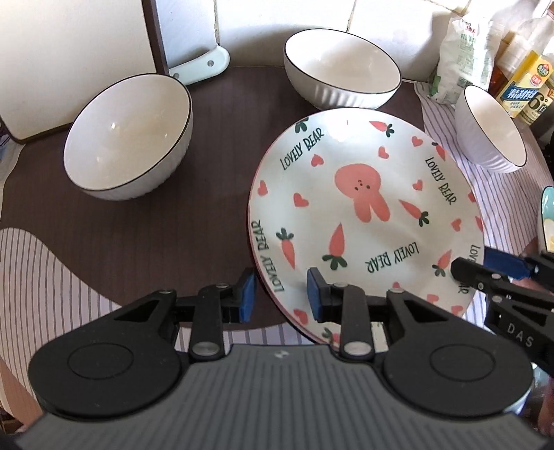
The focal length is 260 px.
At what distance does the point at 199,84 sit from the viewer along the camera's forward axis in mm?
255

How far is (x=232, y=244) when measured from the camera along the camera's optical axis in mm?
198

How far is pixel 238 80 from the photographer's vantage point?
262 millimetres

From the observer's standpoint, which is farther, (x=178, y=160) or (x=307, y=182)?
(x=307, y=182)

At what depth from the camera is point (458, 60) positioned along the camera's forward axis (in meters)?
0.228

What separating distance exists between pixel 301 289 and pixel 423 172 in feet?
0.507

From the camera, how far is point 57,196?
198 millimetres

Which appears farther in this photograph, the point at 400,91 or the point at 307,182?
the point at 400,91

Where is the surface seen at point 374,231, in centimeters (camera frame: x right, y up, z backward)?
(7.5, -1.4, -19.6)

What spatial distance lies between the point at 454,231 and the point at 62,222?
1.209 feet

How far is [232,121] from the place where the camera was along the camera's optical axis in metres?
0.241

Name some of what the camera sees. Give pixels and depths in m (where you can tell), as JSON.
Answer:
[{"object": "striped cloth", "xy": [42, 277]}, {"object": "white board", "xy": [69, 52]}, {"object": "white ribbed bowl", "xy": [128, 138], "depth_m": 0.199}, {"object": "rabbit plate", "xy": [364, 208], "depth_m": 0.202}, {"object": "dark brown mat", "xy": [156, 225], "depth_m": 0.198}]

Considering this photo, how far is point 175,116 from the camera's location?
187 mm

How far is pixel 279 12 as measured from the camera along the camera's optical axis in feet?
0.718

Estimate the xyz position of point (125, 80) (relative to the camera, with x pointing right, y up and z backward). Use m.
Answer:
(-0.139, 0.121, -0.182)

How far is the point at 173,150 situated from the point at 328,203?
12.2 cm

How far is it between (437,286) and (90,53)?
375 millimetres

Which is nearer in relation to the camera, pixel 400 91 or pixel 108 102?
pixel 108 102
